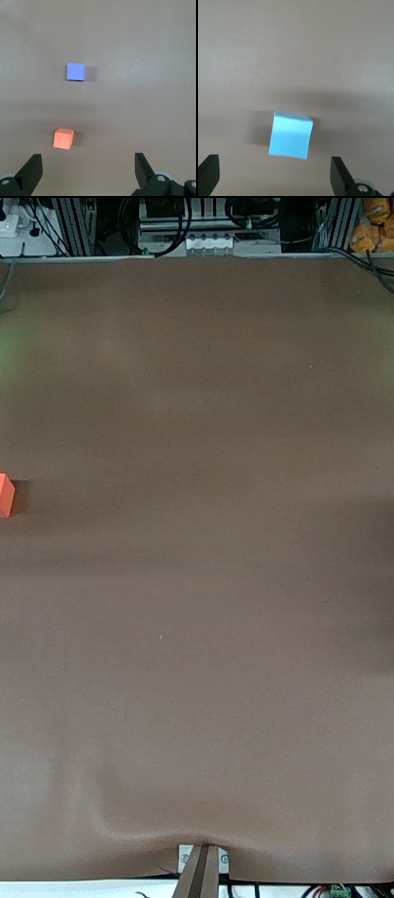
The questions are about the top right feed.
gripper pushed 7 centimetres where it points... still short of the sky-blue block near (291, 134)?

Yep.

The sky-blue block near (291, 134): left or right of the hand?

right

